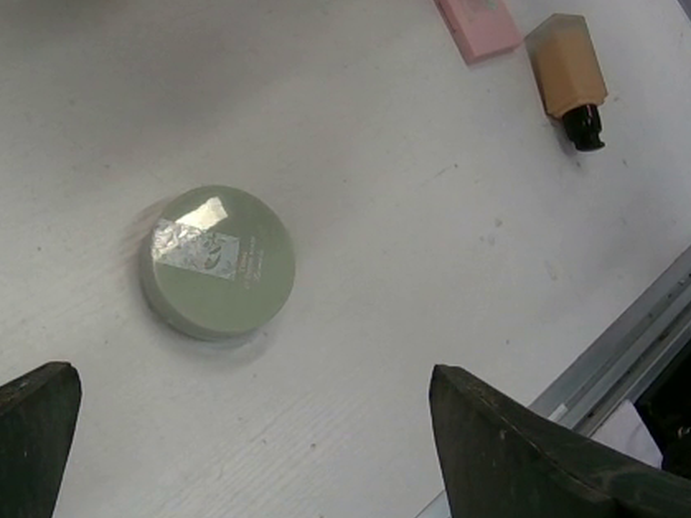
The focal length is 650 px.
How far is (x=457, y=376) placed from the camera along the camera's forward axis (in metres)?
0.135

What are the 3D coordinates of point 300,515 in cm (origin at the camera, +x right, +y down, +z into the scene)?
(-2.3, 13.4, 32.9)

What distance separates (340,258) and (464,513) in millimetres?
266

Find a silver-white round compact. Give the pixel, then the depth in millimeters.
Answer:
(218, 261), 317 millimeters

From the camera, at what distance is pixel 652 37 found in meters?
0.601

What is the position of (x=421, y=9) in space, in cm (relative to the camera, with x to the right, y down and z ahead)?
(5.2, -17.5, 47.5)

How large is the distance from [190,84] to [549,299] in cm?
27.4

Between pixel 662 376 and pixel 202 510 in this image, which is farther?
pixel 662 376

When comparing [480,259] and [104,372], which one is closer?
[104,372]

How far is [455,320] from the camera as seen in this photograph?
1.355 ft

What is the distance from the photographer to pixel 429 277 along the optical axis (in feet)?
1.352

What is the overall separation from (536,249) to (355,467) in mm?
207

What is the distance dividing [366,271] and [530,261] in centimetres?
13.0

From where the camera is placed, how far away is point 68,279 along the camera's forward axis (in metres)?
0.306

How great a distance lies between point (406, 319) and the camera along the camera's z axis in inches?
15.56

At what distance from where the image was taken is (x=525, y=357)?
16.99 inches

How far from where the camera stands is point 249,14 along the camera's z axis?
40.3cm

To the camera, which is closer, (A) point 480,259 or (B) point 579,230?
(A) point 480,259
